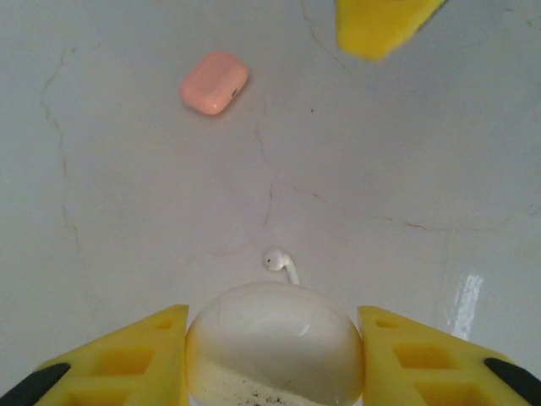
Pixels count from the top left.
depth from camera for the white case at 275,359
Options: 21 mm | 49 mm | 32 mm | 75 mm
75 mm
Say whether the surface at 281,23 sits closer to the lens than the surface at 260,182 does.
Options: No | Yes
No
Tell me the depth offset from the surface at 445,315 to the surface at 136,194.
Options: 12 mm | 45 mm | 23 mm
45 mm
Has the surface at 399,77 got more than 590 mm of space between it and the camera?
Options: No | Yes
No
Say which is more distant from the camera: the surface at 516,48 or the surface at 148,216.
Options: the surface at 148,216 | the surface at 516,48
the surface at 516,48
